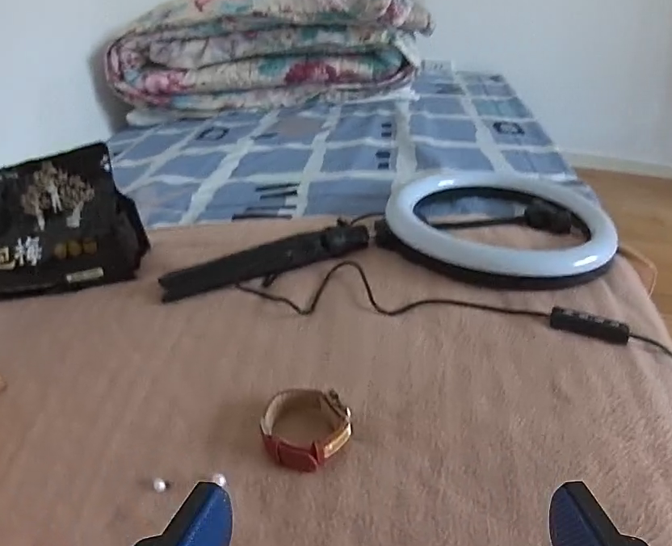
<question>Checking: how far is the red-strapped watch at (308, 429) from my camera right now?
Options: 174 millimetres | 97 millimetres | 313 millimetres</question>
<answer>313 millimetres</answer>
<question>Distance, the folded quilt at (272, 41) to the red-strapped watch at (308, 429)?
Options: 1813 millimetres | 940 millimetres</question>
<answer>940 millimetres</answer>
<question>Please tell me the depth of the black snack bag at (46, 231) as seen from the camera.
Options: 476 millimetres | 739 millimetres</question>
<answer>476 millimetres</answer>
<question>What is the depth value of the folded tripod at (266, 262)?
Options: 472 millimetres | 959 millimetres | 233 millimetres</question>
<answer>472 millimetres</answer>
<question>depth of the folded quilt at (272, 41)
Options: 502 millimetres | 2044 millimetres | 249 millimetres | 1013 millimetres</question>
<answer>1013 millimetres</answer>
